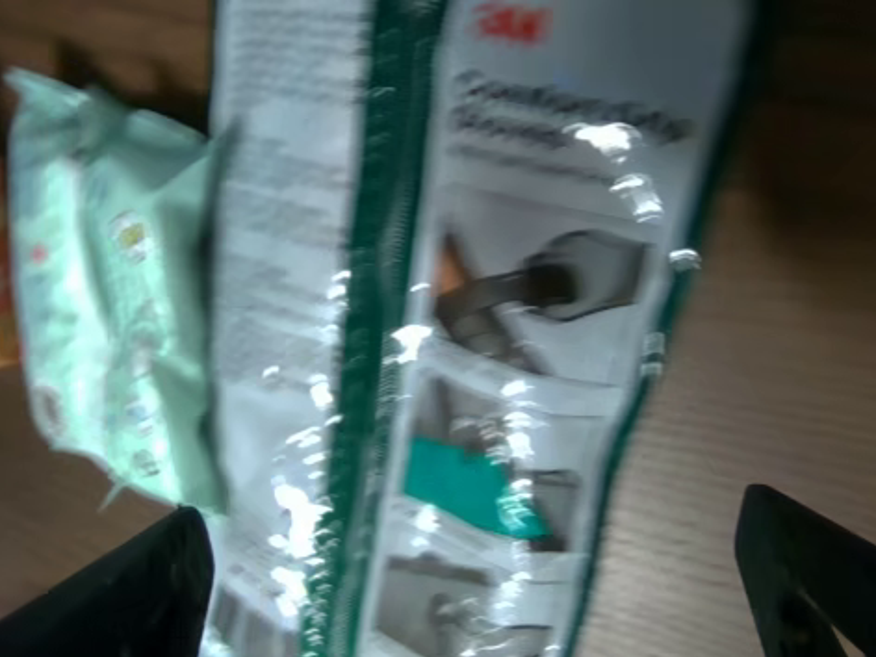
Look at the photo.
Depth aside, aligning with the packet at x=112, y=166 needs a move of 9 cm to the left and 5 cm up.
The forward offset of the packet at x=112, y=166 from the gripper's fingertips along the approach axis is 9 cm.
